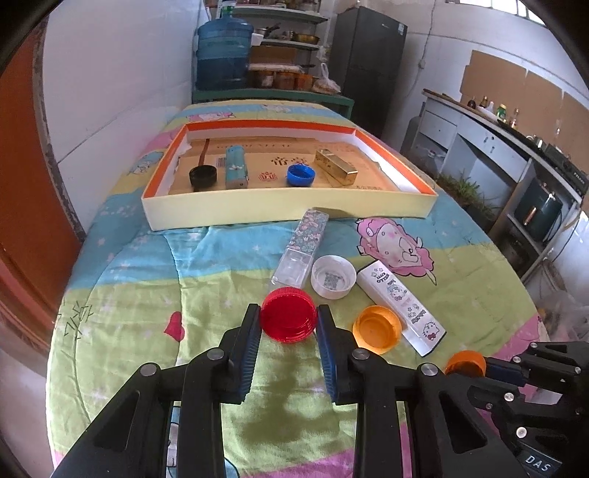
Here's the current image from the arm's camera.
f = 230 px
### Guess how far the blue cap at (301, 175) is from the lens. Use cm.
25

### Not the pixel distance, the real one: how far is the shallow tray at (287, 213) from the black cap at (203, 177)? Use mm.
100

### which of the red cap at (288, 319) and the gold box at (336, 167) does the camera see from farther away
gold box

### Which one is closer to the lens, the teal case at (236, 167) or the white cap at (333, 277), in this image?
white cap

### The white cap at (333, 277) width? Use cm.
3

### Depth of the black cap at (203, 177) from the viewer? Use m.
0.21

